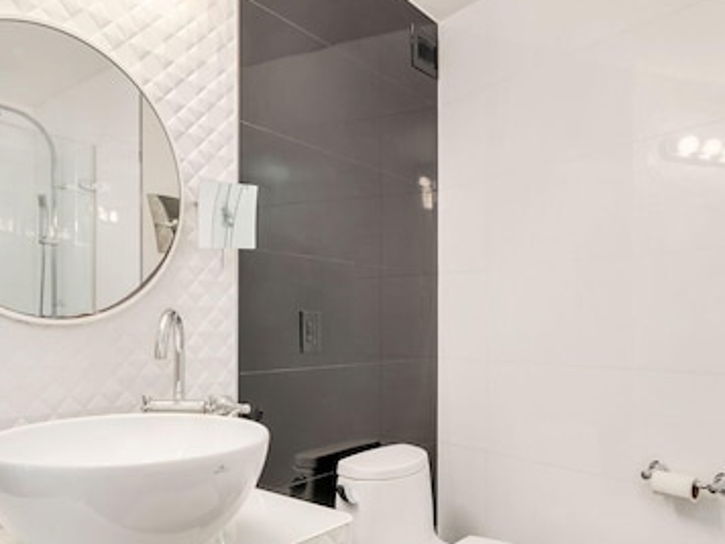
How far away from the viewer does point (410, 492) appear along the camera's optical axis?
64.1 inches

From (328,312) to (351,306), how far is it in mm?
109

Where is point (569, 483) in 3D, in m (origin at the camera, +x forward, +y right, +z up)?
(1.70, 0.64, -0.66)

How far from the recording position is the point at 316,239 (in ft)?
5.49

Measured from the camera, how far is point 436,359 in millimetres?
2109

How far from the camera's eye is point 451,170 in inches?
85.3

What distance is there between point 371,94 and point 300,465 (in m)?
1.22

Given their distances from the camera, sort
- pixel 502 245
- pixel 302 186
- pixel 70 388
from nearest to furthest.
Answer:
pixel 70 388, pixel 302 186, pixel 502 245

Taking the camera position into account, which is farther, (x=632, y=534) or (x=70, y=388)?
(x=632, y=534)

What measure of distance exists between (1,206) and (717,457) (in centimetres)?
174

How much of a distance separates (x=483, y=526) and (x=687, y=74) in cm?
152

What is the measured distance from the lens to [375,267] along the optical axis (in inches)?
74.3

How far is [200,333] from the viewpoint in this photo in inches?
53.4

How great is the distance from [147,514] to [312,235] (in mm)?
1050

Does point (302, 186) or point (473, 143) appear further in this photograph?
point (473, 143)

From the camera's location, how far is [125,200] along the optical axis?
1.24 meters

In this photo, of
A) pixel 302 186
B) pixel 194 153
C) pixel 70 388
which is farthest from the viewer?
pixel 302 186

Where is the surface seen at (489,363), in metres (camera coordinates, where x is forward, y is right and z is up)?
(1.95, 0.44, -0.33)

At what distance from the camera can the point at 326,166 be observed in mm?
1735

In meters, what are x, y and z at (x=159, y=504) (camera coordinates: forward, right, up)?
(0.72, -0.28, -0.32)

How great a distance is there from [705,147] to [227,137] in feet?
4.08

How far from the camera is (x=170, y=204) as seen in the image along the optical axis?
132 centimetres

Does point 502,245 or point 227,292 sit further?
point 502,245
